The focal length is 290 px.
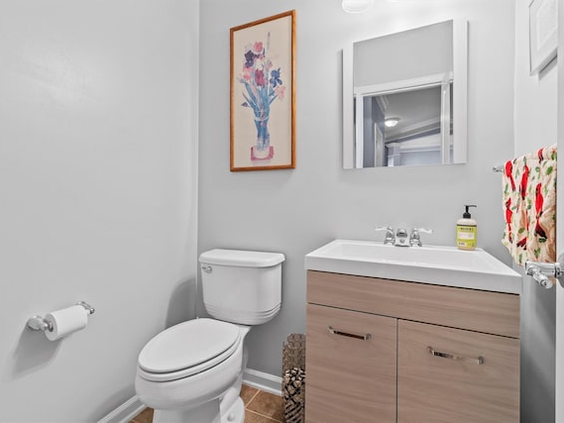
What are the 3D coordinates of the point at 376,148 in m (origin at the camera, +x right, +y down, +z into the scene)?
(0.47, -0.31, 1.45)

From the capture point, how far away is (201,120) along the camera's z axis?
73.8 inches

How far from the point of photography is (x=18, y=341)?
40.9 inches

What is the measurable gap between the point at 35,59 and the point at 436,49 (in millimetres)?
1648

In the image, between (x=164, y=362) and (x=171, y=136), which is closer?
(x=164, y=362)

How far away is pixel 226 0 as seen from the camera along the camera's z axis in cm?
179

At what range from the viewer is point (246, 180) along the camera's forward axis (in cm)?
174

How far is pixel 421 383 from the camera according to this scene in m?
0.95

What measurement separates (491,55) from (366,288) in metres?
1.13

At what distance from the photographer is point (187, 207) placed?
1.82 meters

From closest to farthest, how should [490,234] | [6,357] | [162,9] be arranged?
1. [6,357]
2. [490,234]
3. [162,9]

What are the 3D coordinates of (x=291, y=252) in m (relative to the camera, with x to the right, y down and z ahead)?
(0.05, 0.23, 1.62)

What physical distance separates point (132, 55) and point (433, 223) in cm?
168

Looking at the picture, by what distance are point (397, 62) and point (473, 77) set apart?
1.08 feet

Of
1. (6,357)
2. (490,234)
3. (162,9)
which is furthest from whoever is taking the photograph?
(162,9)

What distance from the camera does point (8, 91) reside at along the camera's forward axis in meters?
1.01

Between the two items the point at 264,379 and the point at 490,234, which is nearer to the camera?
the point at 490,234

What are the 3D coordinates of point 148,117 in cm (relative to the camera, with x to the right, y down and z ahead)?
(-71, -50, 154)

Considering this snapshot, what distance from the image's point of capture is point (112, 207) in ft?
4.47

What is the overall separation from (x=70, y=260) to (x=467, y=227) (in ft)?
5.45

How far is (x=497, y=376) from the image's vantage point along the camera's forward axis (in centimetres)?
87

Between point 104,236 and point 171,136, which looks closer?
point 104,236

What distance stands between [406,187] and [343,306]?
0.67 m
